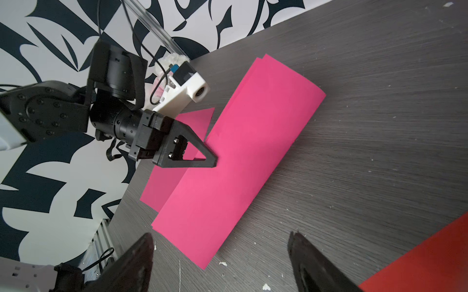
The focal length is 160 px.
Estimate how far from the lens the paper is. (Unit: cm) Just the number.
23.1
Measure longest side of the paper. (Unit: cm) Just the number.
28.2
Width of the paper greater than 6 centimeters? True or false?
True.
